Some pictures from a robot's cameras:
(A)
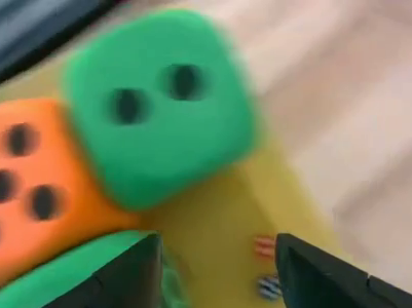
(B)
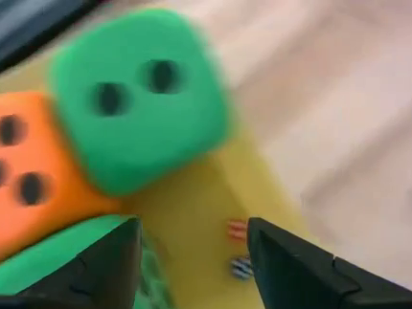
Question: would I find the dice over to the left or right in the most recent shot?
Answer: left

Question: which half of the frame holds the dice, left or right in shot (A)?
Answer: left

